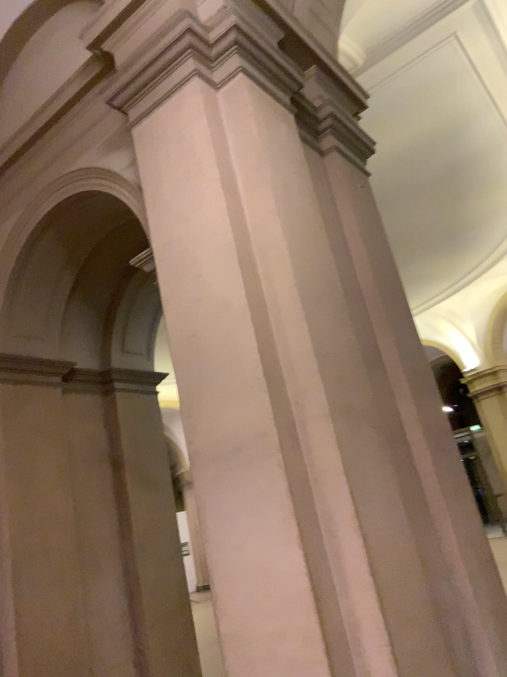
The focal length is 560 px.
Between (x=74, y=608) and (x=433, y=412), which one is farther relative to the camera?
(x=74, y=608)

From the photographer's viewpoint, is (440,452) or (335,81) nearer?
(440,452)

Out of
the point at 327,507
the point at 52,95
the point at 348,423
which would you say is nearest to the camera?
the point at 327,507

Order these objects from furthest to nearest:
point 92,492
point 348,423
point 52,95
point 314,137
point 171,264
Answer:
1. point 92,492
2. point 52,95
3. point 314,137
4. point 171,264
5. point 348,423

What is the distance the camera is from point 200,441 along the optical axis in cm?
267

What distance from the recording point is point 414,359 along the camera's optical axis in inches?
145

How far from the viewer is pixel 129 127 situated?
3.52m

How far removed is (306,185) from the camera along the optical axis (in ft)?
10.8

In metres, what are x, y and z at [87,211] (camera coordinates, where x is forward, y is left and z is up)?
(4.22, 1.24, 0.90)

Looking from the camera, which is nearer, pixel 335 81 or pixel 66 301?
pixel 335 81

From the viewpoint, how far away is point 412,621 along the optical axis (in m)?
2.36

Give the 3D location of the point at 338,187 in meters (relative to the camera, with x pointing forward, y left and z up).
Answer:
(3.87, -0.59, 0.98)

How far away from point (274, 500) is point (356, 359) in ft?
2.97

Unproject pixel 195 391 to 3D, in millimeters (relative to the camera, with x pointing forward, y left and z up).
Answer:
(2750, 277, -292)

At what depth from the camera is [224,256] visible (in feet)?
9.09

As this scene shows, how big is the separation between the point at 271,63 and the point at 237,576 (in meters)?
2.84

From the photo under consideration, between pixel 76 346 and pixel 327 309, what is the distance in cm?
287

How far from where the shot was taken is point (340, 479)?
2.40 meters

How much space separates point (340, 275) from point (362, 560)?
1681mm

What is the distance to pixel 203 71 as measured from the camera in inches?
124

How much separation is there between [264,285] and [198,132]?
0.93 metres

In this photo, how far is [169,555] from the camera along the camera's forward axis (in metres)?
4.84

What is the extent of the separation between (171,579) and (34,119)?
3.87 m
